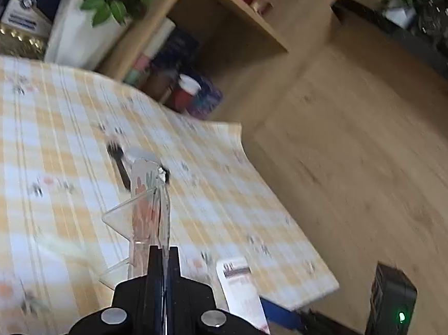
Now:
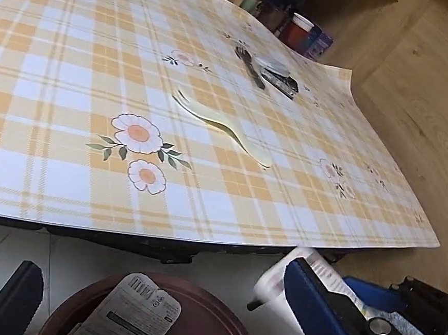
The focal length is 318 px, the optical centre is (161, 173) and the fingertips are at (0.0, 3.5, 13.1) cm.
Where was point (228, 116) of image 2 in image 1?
[88, 243]
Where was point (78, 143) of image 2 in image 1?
out of view
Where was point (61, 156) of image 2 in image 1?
out of view
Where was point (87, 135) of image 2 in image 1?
out of view
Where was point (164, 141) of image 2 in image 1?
[26, 292]
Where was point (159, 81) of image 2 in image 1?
[22, 223]
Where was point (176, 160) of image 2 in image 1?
[36, 309]
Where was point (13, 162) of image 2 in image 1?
out of view
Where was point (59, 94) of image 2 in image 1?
out of view
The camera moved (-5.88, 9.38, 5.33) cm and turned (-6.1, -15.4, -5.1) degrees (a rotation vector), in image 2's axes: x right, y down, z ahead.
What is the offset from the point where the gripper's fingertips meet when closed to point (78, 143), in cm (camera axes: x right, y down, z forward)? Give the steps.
Match in image 1: out of view, so can't triangulate
Depth ≈ 19.3 cm
Right of the camera ≈ -5.2 cm
Down from the camera ≈ -1.9 cm
Offset = (right, down, depth) - fingertips = (-5.2, -1.9, 19.3) - (0.0, 3.5, 13.1) = (-5.2, -5.4, 6.2) cm
Would closing now pinch that exact spot? no
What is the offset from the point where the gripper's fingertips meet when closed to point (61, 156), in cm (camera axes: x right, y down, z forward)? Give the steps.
Match in image 1: out of view, so can't triangulate
Depth ≈ 18.0 cm
Right of the camera = (x - centre x) × depth / focal length = (61 - 161) × 18.0 / 318 = -5.7 cm
Down from the camera = (y - centre y) × depth / focal length = (156 - 173) × 18.0 / 318 = -1.0 cm
Offset = (right, down, depth) - fingertips = (-5.7, -1.0, 18.0) - (0.0, 3.5, 13.1) = (-5.7, -4.5, 4.9) cm
Would closing now pinch that exact spot? no
